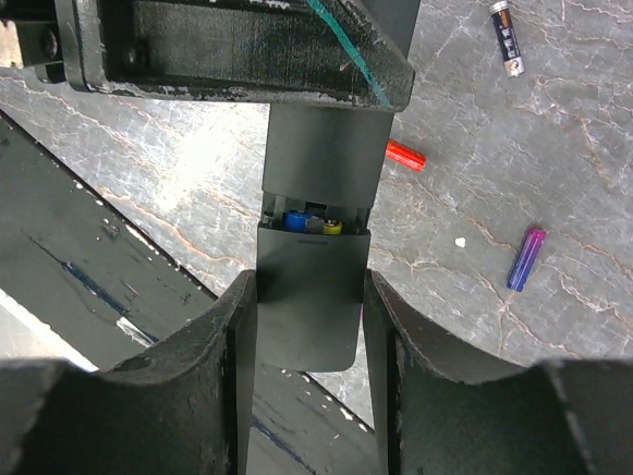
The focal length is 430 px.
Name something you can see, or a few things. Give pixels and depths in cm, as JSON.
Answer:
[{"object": "remote", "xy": [321, 151], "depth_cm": 13.1}, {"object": "yellow battery", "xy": [332, 228], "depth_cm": 14.2}]

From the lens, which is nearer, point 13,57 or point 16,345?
point 13,57

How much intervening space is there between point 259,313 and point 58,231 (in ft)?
0.80

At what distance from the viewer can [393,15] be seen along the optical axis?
0.11 m

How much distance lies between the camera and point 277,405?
1.097ft

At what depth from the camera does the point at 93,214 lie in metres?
0.31

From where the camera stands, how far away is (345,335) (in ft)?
0.51

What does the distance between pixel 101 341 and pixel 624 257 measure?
383 millimetres

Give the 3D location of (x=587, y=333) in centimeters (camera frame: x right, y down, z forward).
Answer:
(18.7, 6.6, 29.1)

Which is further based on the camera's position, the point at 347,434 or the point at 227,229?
the point at 347,434

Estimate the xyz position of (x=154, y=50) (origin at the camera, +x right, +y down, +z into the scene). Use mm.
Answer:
(-43, -49, 110)

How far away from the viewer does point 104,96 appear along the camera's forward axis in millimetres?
289

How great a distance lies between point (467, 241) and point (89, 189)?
0.27 metres

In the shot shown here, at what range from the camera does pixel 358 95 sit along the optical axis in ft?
0.38

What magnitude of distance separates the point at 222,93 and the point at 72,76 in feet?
0.12

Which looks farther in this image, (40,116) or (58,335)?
(58,335)

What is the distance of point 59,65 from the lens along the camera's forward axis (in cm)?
10.5

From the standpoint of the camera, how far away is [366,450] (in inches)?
13.20
